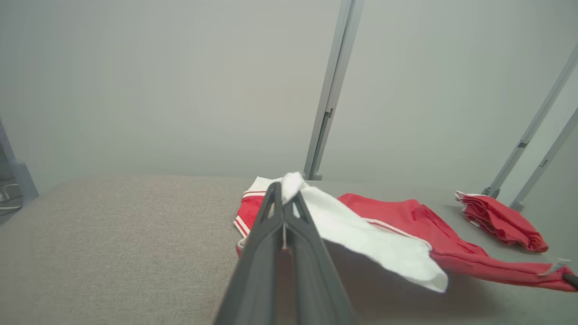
**Tell me the distance between the camera and point 203,268.**
Around 11.8 inches.

**Which lies at a shorter distance from the camera: point 375,30 or point 468,64?**
Going with point 375,30.

**How far back from the lens is point 376,190?**
23.8 inches.

**More than 14 inches between the camera and point 394,16?**
yes

**Let me check the distance from point 394,16 to point 375,30.**
Close to 2.8 inches.

**Less than 50 inches from the camera: is that where point 242,111 is?**
yes

**distance camera point 179,58**
Close to 24.8 inches.

